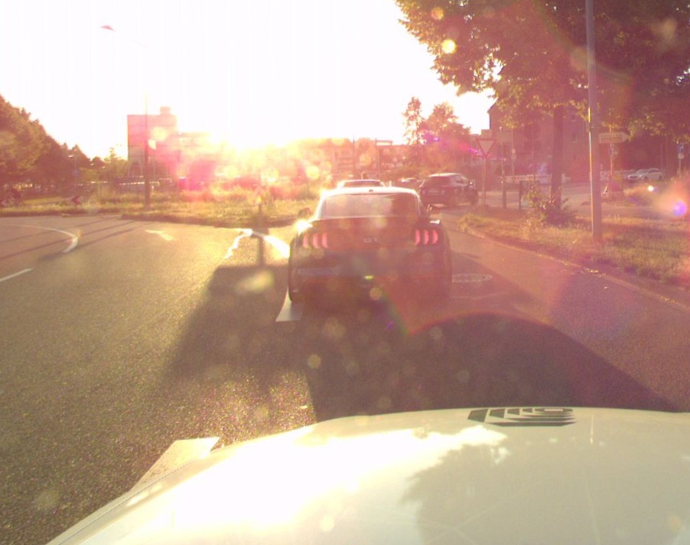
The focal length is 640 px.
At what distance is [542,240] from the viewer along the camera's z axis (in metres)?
12.4

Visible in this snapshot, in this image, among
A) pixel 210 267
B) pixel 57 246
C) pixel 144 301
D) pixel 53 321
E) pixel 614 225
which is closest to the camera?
pixel 53 321

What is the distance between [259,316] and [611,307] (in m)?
3.86

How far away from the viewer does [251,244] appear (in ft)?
53.5

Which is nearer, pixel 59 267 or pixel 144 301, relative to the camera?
pixel 144 301

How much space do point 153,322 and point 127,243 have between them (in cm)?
1064

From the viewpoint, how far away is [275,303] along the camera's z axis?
8.28 metres

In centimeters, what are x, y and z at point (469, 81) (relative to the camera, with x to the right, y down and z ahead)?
(362, -540, 1783)

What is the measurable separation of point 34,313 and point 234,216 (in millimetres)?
16622

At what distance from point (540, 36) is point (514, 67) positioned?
3.86 feet

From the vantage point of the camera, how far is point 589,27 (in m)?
11.4

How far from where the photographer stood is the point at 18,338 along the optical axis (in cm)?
736

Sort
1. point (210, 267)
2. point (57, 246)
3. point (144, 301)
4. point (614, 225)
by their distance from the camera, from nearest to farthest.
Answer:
point (144, 301) → point (210, 267) → point (614, 225) → point (57, 246)

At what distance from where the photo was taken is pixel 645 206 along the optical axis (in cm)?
2236

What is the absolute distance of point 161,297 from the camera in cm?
915

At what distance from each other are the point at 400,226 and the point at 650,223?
10295 millimetres

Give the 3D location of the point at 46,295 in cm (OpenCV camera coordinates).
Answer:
(-368, 19, 988)

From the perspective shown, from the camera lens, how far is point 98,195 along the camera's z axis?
55095 millimetres

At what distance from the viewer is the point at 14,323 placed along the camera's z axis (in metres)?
8.12

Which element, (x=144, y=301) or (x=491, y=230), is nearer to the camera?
(x=144, y=301)

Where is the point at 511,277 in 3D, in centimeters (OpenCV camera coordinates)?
(244, 10, 913)

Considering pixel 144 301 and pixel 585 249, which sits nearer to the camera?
pixel 144 301

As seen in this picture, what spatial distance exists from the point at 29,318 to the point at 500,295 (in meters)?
5.18
